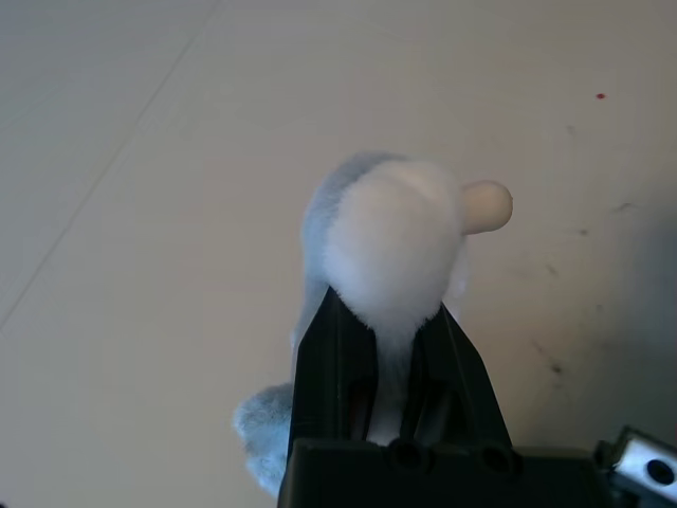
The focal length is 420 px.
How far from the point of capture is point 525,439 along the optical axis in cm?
17.8

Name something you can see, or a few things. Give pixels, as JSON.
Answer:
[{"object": "pale fluffy ball", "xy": [397, 249]}]
